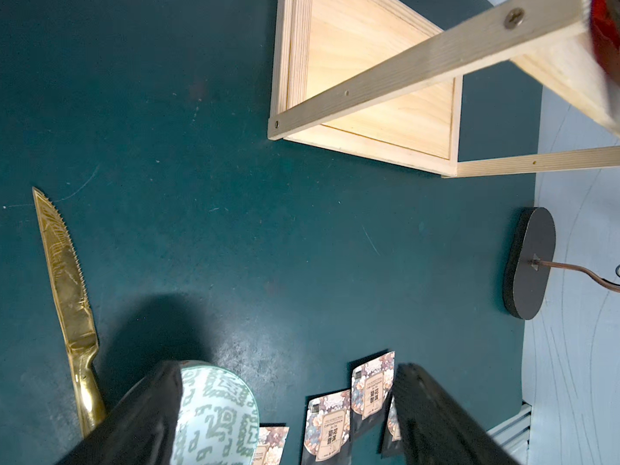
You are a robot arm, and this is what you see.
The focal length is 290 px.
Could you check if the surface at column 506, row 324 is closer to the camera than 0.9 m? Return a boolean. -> True
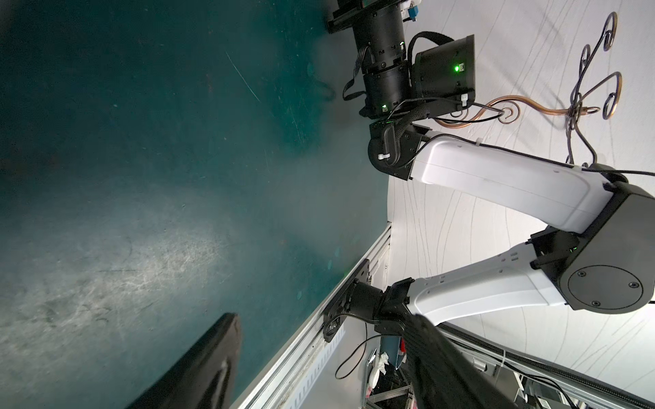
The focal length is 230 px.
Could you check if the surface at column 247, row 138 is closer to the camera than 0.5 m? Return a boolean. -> True
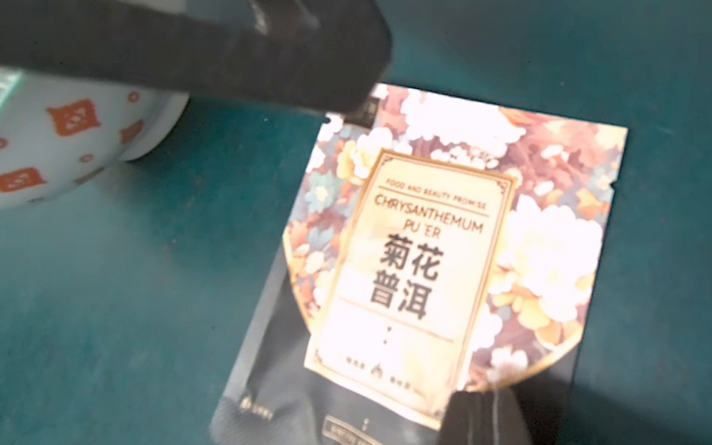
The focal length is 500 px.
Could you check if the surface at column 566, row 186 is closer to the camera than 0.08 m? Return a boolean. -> False
